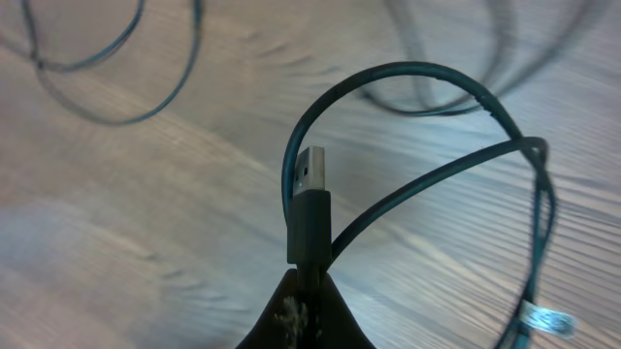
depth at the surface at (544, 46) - 0.288m
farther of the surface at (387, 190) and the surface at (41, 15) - The surface at (41, 15)
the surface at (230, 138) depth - 0.349m
